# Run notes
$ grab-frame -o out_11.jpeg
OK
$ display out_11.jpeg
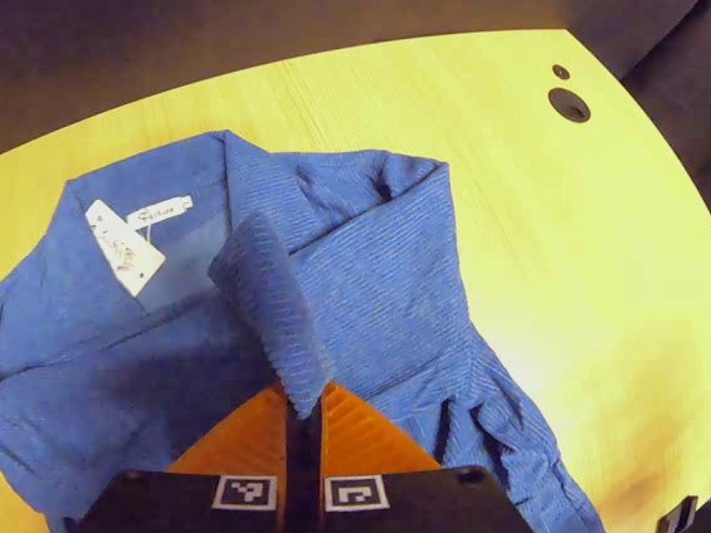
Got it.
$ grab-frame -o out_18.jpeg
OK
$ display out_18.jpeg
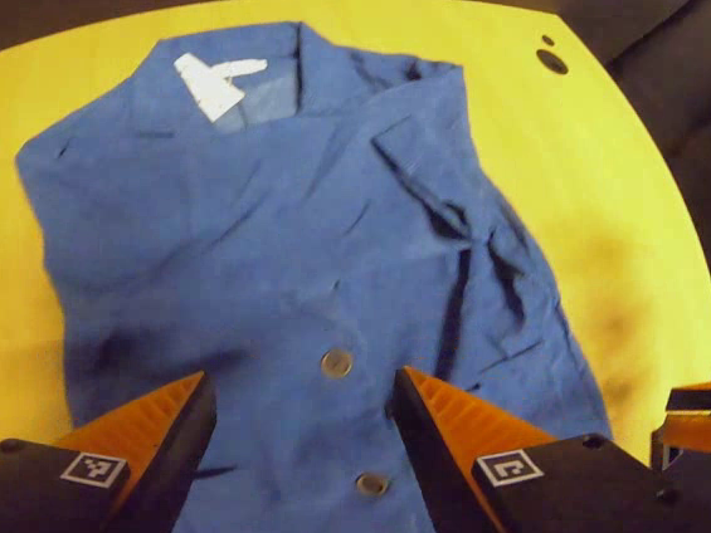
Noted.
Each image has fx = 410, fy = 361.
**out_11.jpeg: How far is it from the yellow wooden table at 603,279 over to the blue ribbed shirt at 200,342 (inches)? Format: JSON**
{"answer_in": 13.5}

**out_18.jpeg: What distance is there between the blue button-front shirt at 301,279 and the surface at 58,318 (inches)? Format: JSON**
{"answer_in": 8.0}

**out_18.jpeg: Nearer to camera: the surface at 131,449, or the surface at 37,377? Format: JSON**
{"answer": "surface at 131,449"}

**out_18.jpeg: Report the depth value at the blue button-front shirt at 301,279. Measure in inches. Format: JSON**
{"answer_in": 11.5}

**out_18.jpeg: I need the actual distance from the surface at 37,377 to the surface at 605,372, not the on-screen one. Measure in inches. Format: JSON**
{"answer_in": 20.3}

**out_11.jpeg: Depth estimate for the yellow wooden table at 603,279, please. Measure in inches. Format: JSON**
{"answer_in": 12.7}

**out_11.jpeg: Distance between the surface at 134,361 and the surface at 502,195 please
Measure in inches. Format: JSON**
{"answer_in": 13.1}

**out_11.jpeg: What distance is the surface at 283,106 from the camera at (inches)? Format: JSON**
{"answer_in": 13.3}

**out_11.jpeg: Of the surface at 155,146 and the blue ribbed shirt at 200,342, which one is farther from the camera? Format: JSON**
{"answer": "surface at 155,146"}

